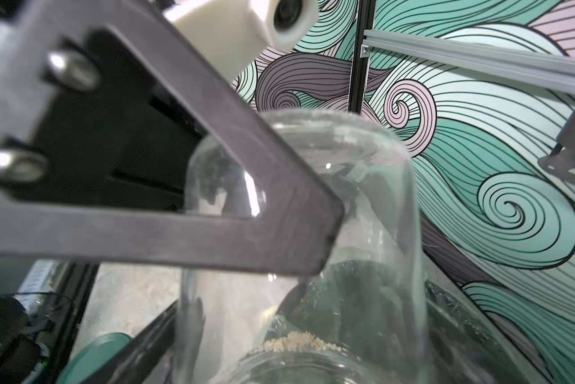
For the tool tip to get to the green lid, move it two hundred fifty-eight millimetres to the left, two hundred forty millimetres down and one hundred eighteen millimetres forward.
